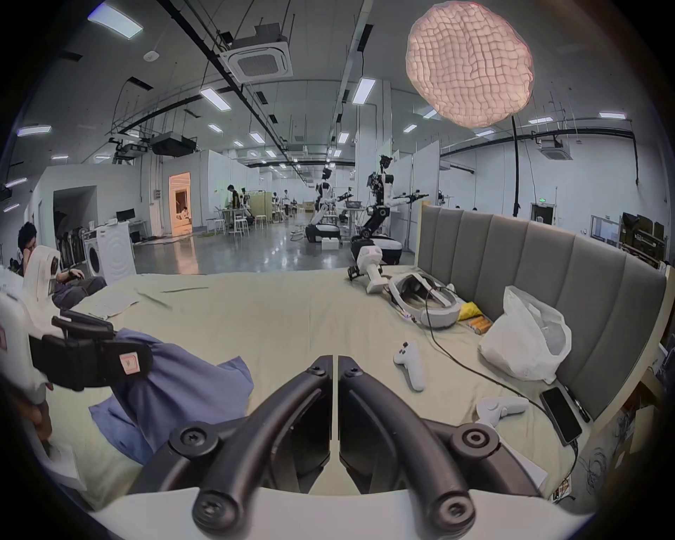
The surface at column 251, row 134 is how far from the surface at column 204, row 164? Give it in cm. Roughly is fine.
192 cm
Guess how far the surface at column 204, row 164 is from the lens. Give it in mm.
5185 mm
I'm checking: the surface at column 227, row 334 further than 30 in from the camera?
No
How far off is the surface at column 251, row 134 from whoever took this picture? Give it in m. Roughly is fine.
5.43 m
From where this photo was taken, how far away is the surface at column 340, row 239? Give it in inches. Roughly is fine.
150 in
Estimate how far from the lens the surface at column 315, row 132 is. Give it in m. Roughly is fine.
6.50 m
